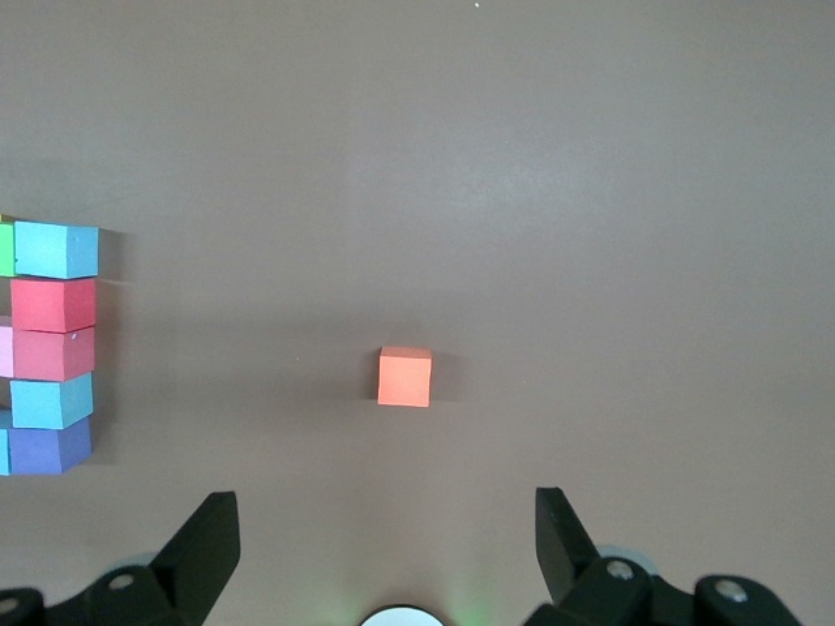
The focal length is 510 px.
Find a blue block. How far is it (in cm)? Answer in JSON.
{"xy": [50, 404], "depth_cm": 60.2}
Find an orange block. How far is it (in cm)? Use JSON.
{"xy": [405, 365], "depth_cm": 60.4}
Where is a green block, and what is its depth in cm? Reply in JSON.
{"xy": [7, 228], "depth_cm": 56.4}
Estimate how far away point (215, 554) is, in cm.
13.2
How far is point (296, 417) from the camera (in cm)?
67.3
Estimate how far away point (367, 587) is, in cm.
71.2
